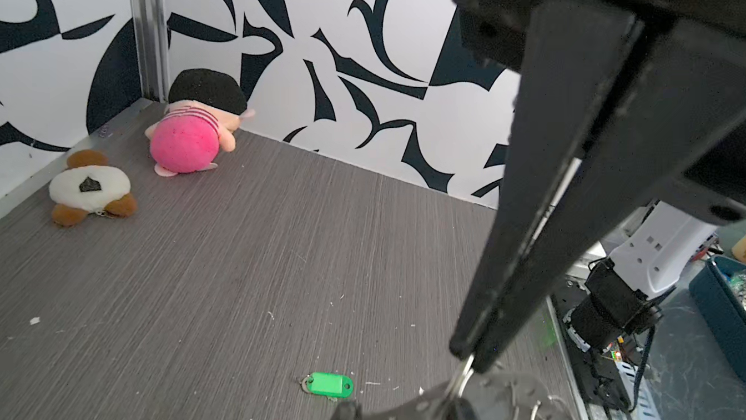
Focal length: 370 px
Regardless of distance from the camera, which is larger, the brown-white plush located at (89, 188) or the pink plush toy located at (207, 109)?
pink plush toy
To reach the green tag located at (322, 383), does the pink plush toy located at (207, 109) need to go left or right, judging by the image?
right
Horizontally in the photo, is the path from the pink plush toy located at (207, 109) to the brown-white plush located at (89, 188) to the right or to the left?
left
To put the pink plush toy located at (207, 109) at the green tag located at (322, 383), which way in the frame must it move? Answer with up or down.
down
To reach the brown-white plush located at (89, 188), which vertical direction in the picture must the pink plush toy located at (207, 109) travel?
down
